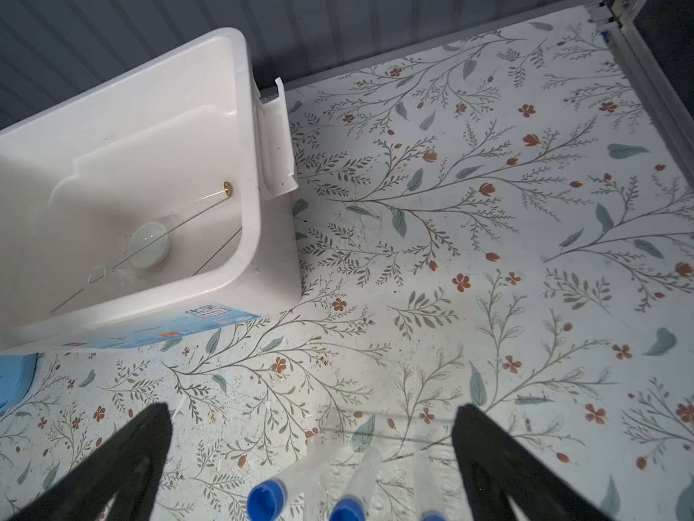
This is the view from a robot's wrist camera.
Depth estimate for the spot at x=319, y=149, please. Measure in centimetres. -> 40.2
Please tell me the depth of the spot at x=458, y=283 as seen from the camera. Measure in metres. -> 0.314
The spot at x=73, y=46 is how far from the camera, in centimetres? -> 38.9
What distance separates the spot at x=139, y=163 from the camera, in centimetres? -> 33.4
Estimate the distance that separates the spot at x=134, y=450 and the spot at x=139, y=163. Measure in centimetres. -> 37.2
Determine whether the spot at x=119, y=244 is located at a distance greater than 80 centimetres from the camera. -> nope
